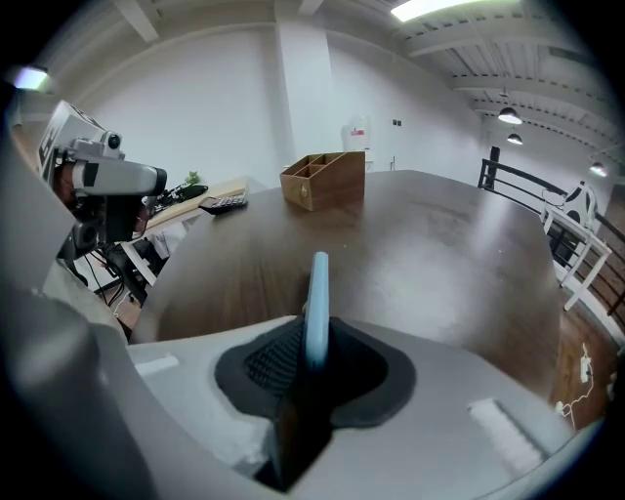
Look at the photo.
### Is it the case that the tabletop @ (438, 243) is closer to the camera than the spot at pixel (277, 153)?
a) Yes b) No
a

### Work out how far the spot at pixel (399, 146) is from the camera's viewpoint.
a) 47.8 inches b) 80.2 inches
b

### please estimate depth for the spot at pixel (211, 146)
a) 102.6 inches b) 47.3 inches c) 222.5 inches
b

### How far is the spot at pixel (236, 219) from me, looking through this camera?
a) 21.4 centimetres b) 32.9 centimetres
b

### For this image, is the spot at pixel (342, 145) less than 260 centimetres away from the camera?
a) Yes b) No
a

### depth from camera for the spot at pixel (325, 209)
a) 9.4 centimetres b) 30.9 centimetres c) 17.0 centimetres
b

